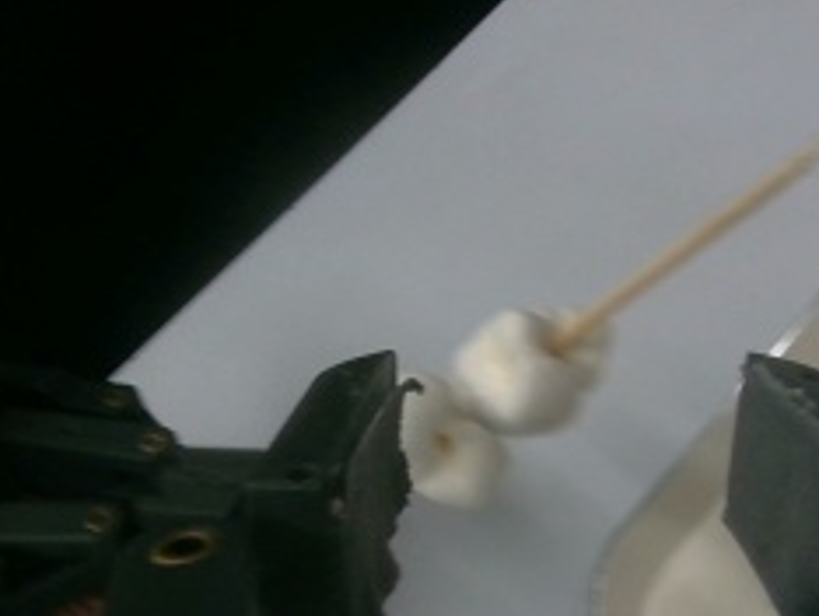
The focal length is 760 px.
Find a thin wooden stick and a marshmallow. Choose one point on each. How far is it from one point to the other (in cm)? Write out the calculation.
Thin wooden stick: at (572, 330), depth ≈ 11.7 cm
Marshmallow: at (523, 386), depth ≈ 11.3 cm
Difference in the image plane ≈ 1.1 cm
Depth difference = 11.7 − 11.3 = 0.4 cm
Distance = √(difference in the image plane² + depth difference²) = √(1.1² + 0.4²) = 1.2 cm
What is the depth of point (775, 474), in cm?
9.1
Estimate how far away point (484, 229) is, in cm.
34.8
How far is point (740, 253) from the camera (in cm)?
26.8
